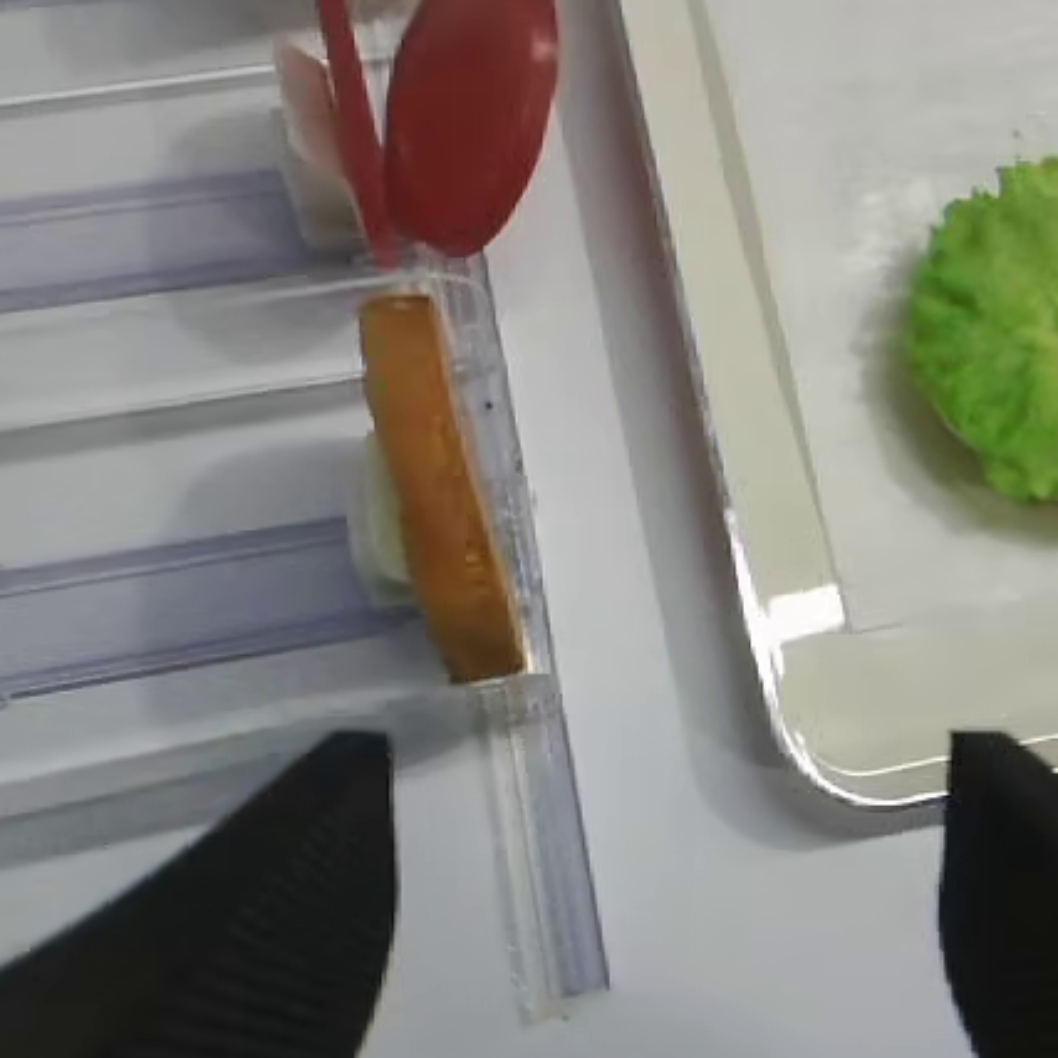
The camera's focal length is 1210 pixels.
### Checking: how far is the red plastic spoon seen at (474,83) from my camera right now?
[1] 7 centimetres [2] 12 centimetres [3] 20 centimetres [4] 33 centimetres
[4]

